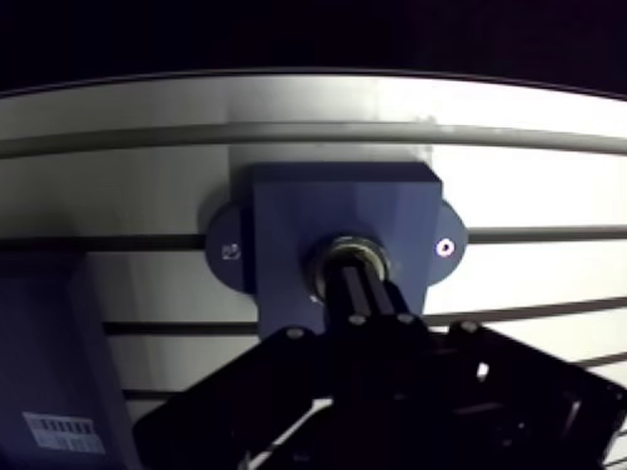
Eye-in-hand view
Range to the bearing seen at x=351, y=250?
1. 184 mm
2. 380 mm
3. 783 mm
1
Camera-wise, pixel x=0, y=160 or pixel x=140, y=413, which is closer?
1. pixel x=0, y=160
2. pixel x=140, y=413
1
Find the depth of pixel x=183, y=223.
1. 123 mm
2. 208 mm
2
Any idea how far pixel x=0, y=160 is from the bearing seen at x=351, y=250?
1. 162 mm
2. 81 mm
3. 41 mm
1
